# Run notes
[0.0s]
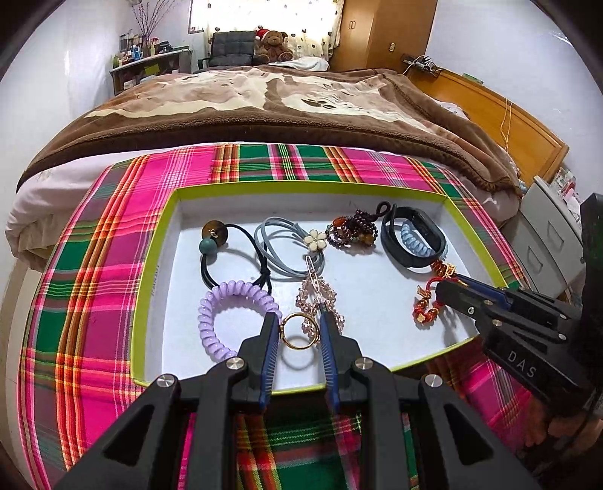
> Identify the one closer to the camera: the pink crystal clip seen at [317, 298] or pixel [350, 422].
pixel [350, 422]
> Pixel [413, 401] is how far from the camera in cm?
6.2 centimeters
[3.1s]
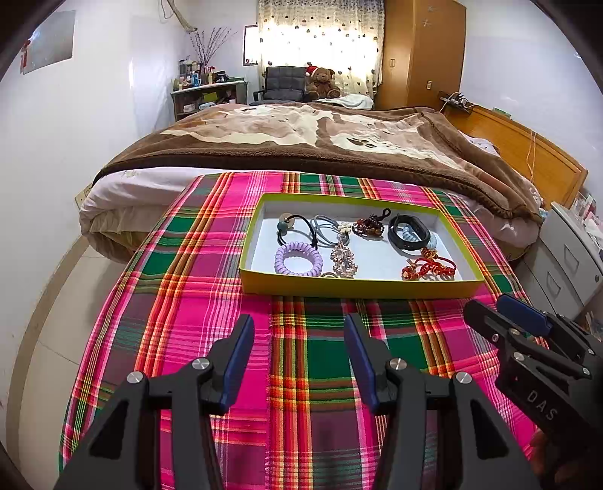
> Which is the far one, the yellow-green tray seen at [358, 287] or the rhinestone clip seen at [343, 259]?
the rhinestone clip
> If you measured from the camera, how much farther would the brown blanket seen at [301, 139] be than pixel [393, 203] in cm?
45.3 centimeters
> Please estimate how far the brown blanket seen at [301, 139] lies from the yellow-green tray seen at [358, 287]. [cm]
72.4 centimeters
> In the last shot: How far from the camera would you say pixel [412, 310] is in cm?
22.0 centimeters
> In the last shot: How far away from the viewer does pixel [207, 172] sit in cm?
52.5 centimeters
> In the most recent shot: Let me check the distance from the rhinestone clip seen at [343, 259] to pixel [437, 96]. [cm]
214.6 centimeters
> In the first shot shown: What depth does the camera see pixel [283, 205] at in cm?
19.4 centimeters
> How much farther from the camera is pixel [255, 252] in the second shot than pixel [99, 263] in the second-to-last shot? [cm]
12.4 centimeters
